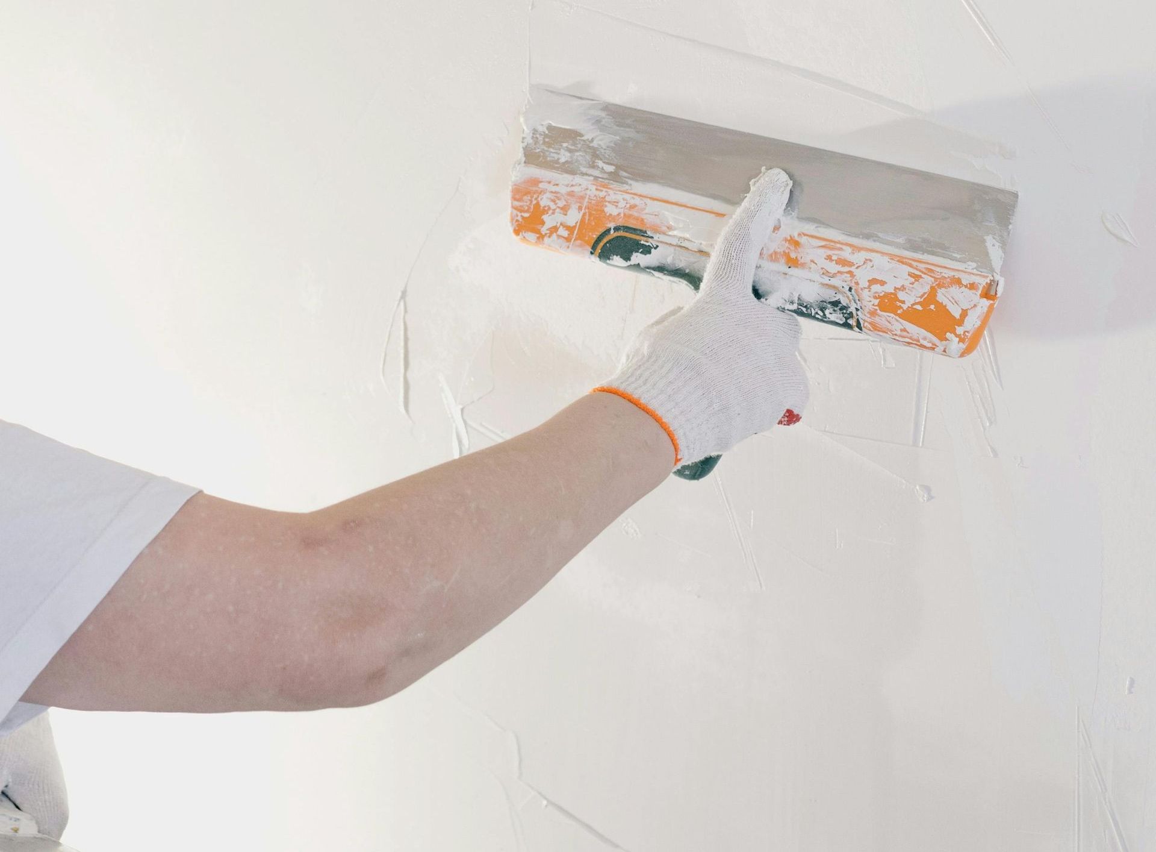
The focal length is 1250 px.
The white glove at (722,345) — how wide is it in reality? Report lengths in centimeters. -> Approx. 10.3 centimeters.
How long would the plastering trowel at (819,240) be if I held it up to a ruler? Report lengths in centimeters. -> Approx. 33.6 centimeters.
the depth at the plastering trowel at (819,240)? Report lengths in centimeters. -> Approx. 83.4 centimeters.
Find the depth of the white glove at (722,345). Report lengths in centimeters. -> Approx. 80.7 centimeters.
